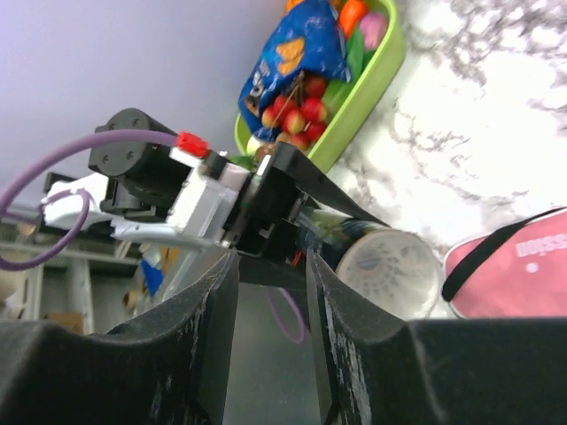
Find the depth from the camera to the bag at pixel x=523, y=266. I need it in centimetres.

35.9 centimetres.

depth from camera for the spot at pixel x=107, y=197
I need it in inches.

14.8 inches.

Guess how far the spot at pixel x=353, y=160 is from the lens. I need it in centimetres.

60.2 centimetres.

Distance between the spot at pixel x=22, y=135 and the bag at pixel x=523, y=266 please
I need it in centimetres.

78.2 centimetres.

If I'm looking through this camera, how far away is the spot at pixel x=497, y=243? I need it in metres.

0.386 metres.

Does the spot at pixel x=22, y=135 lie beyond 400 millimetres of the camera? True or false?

True.

